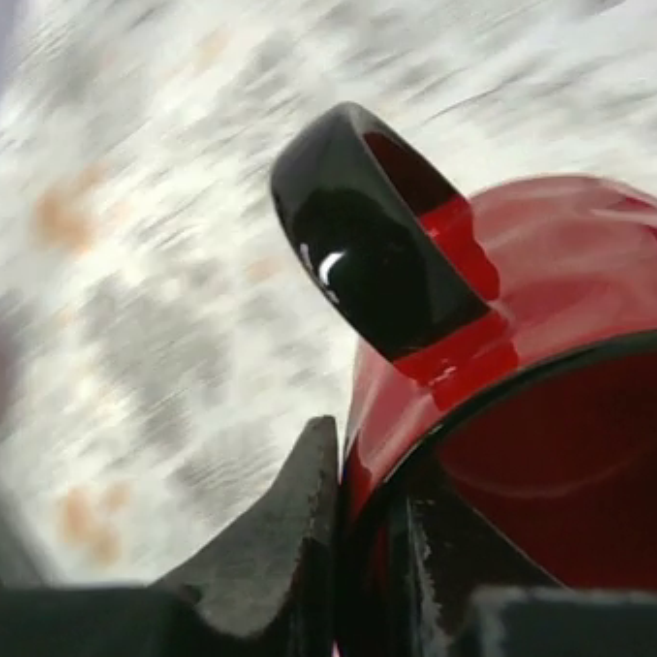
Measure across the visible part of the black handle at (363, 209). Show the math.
Physical size ≈ 3.6 cm
Edges: (300, 132), (461, 328)
Size in the image = √((461 - 300)² + (328 - 132)²) = 254 px
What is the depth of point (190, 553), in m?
0.517
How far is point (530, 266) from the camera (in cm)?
11.9
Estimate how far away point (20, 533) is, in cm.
64.7
